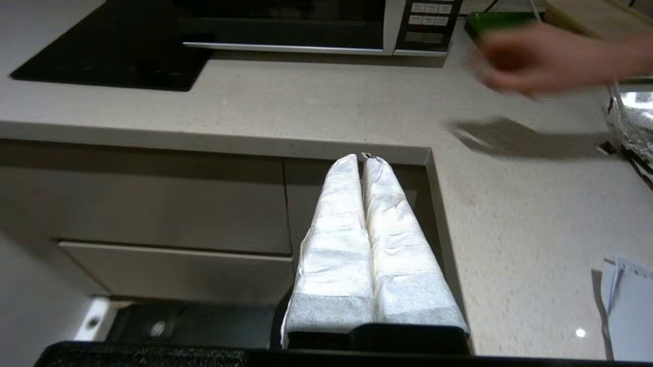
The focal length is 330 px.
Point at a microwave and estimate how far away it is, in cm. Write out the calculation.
Position in the image: (354, 27)
Endpoints: (179, 28), (453, 28)
Apparent span = 453 - 179 = 274 px
Physical span ≈ 47.2 cm
Distance = focal length · physical span / apparent span = 330 · 47.2 / 274 = 56.8 cm
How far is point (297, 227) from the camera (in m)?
0.689
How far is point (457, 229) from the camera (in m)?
0.389
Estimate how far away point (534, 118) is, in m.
0.536
